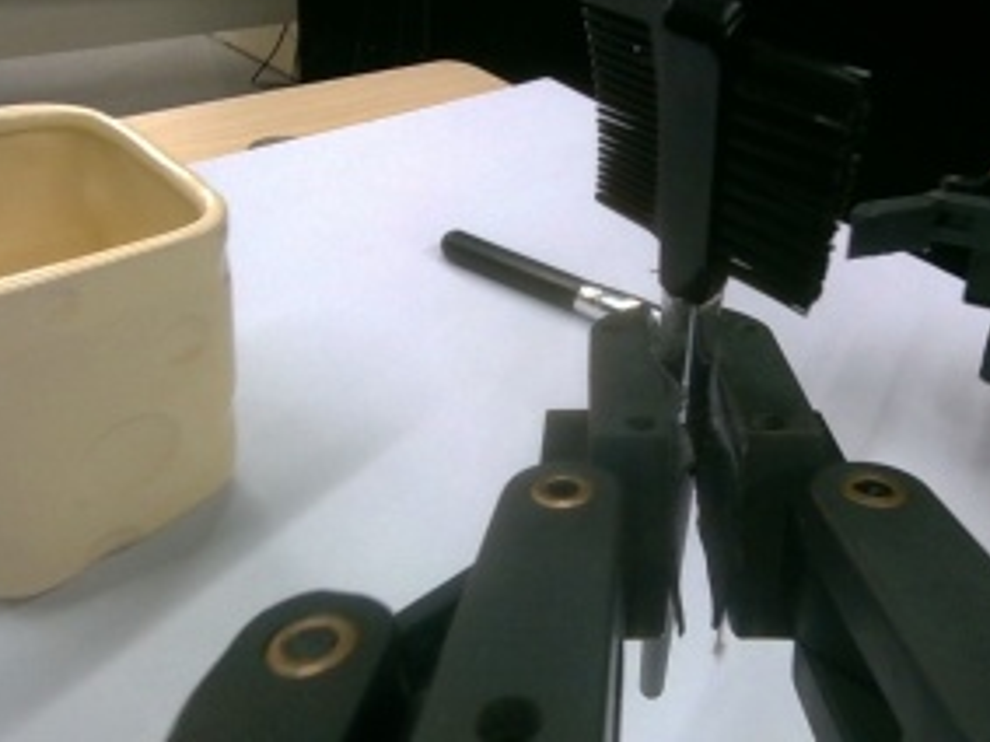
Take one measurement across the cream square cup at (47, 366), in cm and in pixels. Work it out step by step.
True size ≈ 13.5 cm
Endpoints: (47, 106), (47, 586)
Apparent size = 586 - 106 = 480 px
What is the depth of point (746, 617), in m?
0.080
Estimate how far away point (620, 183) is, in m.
0.102
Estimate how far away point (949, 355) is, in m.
0.451
